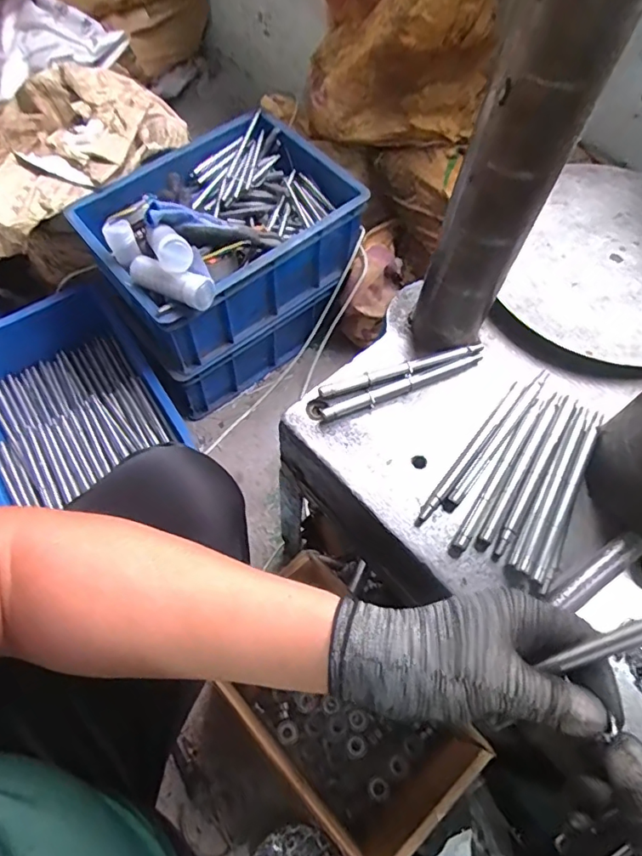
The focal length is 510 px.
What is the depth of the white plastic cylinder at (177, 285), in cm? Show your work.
Edge pixels: (129, 269), (214, 298)
Real size: about 12.3 cm
Apparent size = sqrt((214 - 129)^2 + (298 - 269)^2) = 90 px
Distance = focal length * real size / apparent size = 510 * 12.3 / 90 = 69.7 cm
